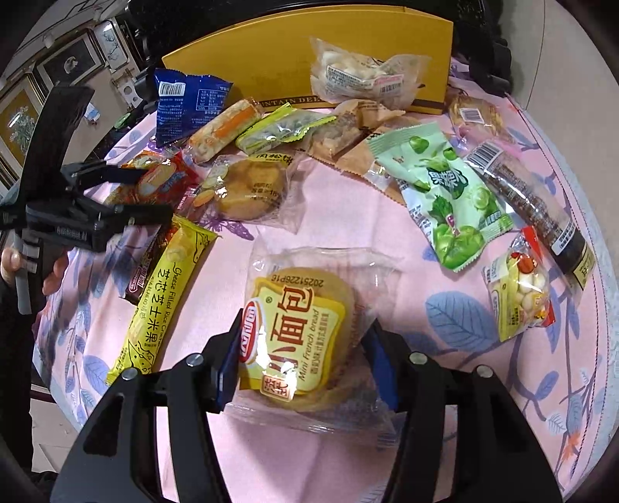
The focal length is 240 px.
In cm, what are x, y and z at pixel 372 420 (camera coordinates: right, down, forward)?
(3.3, 8.5, 9.6)

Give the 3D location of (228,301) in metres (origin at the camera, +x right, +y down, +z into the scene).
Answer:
(-0.051, 0.031, 0.144)

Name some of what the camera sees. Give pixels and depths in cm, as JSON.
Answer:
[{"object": "pink leaf-print cloth", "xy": [341, 217], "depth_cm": 16.1}, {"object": "yellow box", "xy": [270, 57], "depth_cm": 18.6}, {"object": "mini French bread packet", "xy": [298, 329], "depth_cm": 8.2}, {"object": "long yellow rice-cracker pack", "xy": [163, 293], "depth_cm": 13.3}, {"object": "bun", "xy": [247, 189], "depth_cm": 15.9}, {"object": "green packet", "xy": [452, 201], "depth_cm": 12.6}]

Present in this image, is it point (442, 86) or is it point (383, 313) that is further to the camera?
point (442, 86)

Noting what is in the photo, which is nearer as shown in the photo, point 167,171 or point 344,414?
point 344,414

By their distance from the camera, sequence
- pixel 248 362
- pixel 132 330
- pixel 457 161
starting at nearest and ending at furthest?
1. pixel 248 362
2. pixel 132 330
3. pixel 457 161

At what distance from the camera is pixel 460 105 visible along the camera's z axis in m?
0.18

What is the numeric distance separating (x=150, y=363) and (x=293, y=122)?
0.22m

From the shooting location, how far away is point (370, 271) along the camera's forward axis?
0.448ft

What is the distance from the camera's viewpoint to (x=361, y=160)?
0.549 feet

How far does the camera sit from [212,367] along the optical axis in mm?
70

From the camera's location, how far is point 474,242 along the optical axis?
12.2cm

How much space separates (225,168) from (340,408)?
17.8cm

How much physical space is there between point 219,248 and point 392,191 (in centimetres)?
13.1

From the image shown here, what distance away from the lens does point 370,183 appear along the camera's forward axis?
0.17 meters

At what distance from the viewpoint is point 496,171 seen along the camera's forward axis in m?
0.13

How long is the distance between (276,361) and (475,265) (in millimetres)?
134

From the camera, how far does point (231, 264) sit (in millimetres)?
157
